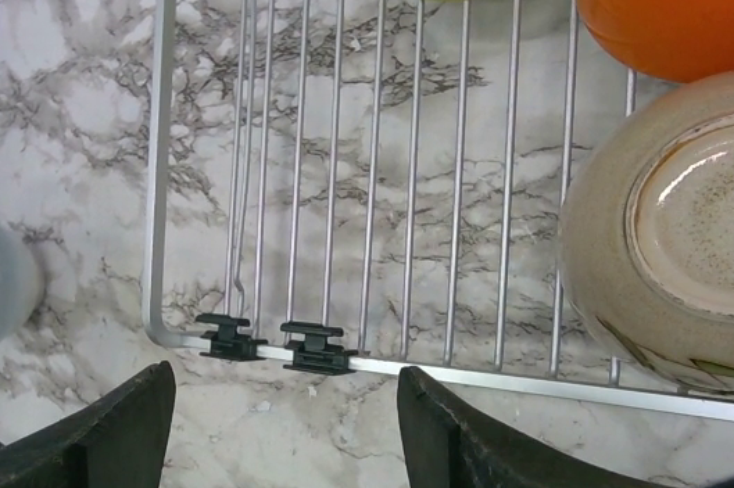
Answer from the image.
(1) From the beige bowl located at (x=652, y=211), is the gripper toward the right or left edge of the image?
Solution: Left
(2) Picture-wise, does getting the beige bowl located at (x=652, y=211) to the glossy orange bowl located at (x=670, y=24) require moving it down or up?
Solution: Up
(3) gripper close to the glossy orange bowl located at (x=670, y=24): should it move right or left to line up?
Solution: Right
(4) Along the gripper's pointing axis, does a displacement of 4.9 centimetres leave the fingertips short of the plane level with the glossy orange bowl located at (x=670, y=24)? (Y/N)
Solution: Y
